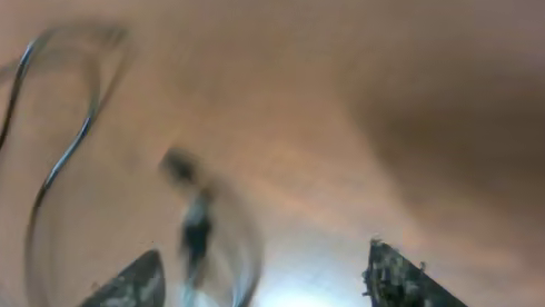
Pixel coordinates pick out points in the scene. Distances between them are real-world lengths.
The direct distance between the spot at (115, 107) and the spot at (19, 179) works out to 4.9 in.
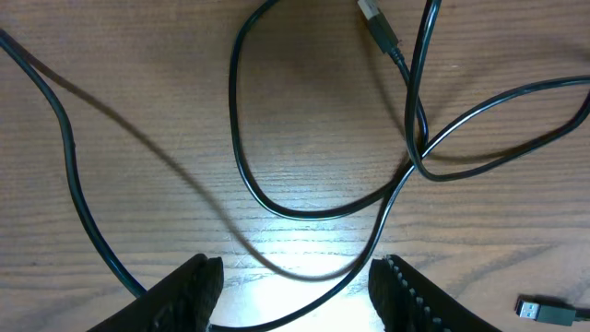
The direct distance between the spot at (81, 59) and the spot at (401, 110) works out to 7.7 in.
